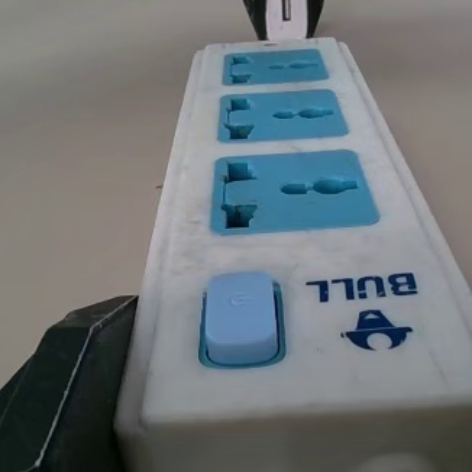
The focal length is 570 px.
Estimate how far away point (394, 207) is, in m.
0.111
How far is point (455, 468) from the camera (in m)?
0.078
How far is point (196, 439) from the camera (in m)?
0.074
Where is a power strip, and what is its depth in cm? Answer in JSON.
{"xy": [316, 362], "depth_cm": 7.9}
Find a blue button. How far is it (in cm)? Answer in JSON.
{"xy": [242, 333], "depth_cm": 8.0}
